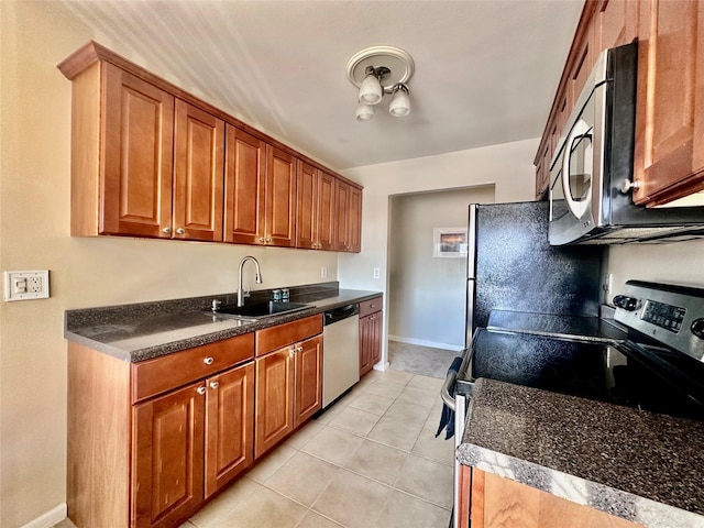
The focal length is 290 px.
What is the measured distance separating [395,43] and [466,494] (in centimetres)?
183

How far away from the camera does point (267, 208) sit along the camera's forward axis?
209 cm

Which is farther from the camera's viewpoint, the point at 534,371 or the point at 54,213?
the point at 54,213

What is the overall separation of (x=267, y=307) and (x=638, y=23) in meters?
2.41

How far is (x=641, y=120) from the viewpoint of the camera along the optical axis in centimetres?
60

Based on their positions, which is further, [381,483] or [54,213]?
[381,483]

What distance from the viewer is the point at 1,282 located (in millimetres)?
1208

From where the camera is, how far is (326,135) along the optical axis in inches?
103

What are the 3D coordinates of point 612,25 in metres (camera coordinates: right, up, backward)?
(0.79, 0.73, -0.88)

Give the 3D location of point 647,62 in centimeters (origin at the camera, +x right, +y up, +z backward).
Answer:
(62, 42, -60)

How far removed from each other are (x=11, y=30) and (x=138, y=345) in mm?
1454

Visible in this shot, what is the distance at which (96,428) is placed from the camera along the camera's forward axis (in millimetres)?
1247

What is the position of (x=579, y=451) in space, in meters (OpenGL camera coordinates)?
(0.40, -0.33, -0.51)

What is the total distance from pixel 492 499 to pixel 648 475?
0.79ft

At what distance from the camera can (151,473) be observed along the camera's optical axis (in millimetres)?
1191

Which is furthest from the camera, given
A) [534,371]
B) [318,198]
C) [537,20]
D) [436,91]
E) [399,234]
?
[399,234]

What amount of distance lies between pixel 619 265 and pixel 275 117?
246 cm

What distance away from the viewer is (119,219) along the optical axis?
1304 millimetres

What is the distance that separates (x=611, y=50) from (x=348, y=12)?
43.7 inches

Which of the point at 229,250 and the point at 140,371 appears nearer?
the point at 140,371

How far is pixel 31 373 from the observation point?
1.29 m

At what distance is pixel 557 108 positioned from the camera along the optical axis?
167cm

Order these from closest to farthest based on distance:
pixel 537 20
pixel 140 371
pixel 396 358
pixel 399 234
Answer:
pixel 140 371 → pixel 537 20 → pixel 396 358 → pixel 399 234
